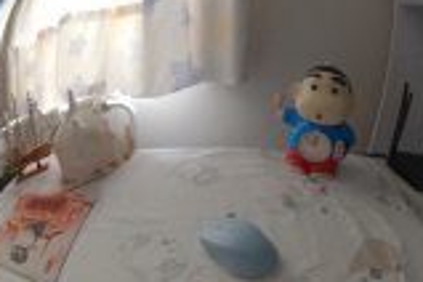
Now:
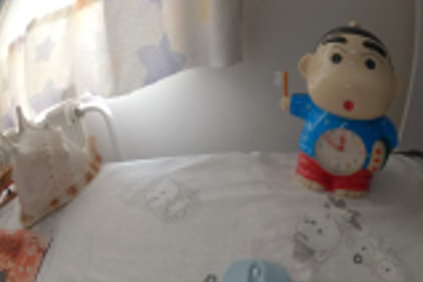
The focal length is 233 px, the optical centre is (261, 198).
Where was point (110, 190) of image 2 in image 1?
[148, 166]
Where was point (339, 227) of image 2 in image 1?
[312, 193]
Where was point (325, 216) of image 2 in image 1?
[303, 187]
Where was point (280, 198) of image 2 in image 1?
[274, 175]
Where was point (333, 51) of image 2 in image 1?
[313, 83]
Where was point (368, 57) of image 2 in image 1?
[333, 86]
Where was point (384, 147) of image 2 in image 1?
[344, 144]
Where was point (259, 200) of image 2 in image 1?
[260, 176]
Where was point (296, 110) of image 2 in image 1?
[287, 119]
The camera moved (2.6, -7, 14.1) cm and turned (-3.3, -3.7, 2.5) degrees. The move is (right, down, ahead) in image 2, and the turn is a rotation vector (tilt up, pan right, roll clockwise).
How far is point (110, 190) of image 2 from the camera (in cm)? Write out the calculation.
Match in image 1: (148, 166)
Lens distortion: too large to triangulate
Estimated depth ≈ 30.8 cm
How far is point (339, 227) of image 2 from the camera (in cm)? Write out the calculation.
Match in image 1: (312, 193)
Lens distortion: small
Without the rotation = (312, 193) rotated by (3.3, 3.7, -2.5) degrees = (328, 177)
Parallax in y = 177 − 227 = -50 px
Pixels from centre = 177 − 198 = -21 px
Depth = (focal length × move down − pixels from centre × move ahead) ÷ parallax = (233 × (-7) − (-21) × 14.1) ÷ (-50) = (-1631 − (-296.1)) ÷ (-50) = -1334.9 ÷ (-50) = 26.7 cm
